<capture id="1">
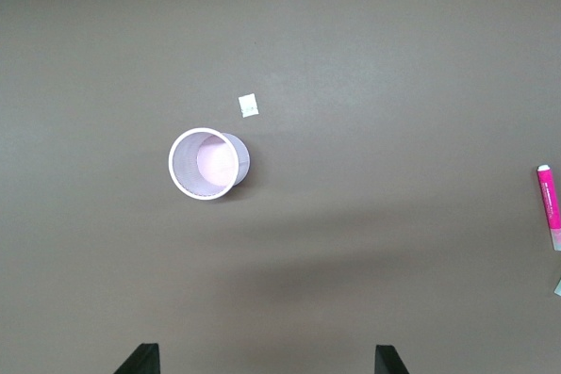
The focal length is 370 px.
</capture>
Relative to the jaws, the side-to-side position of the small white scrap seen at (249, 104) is 0.052 m left.
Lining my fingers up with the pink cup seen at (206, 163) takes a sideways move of 0.120 m left.
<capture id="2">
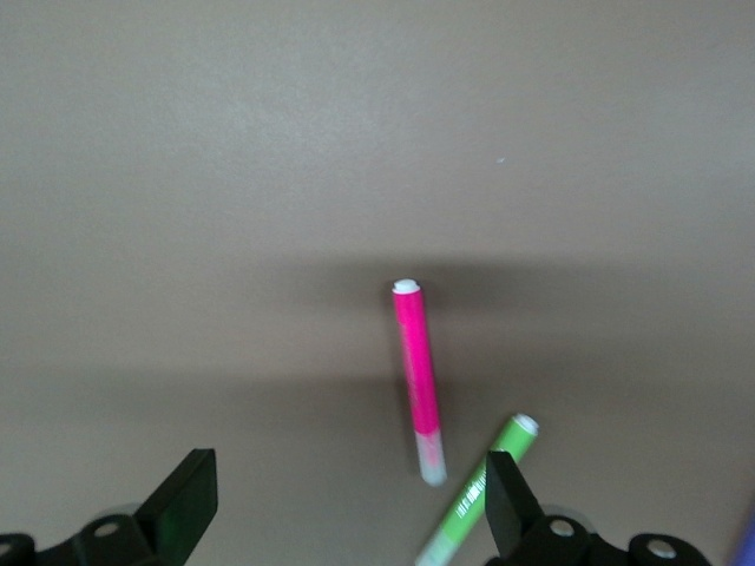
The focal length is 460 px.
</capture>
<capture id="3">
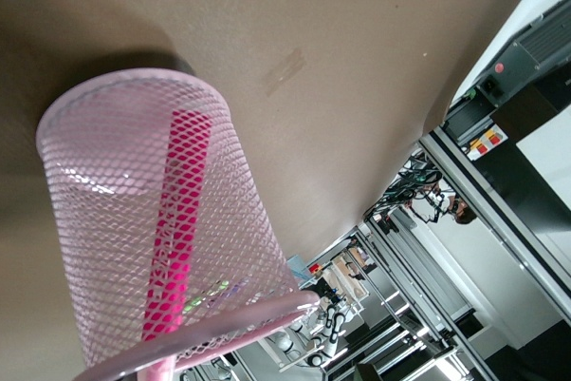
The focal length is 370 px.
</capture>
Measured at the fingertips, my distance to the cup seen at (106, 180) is 0.100 m.
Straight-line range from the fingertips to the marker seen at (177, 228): 0.077 m.
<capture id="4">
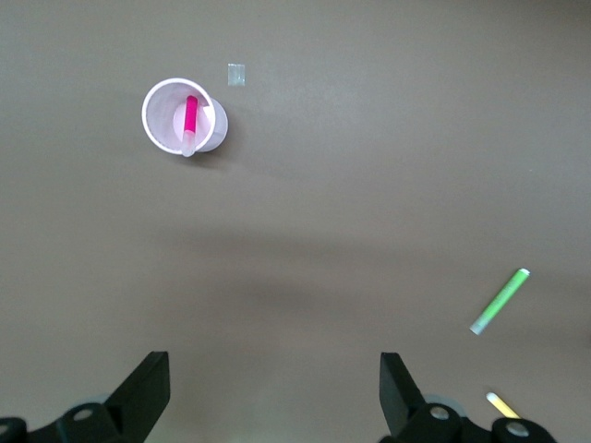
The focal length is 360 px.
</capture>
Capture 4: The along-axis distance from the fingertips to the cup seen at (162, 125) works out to 0.354 m.
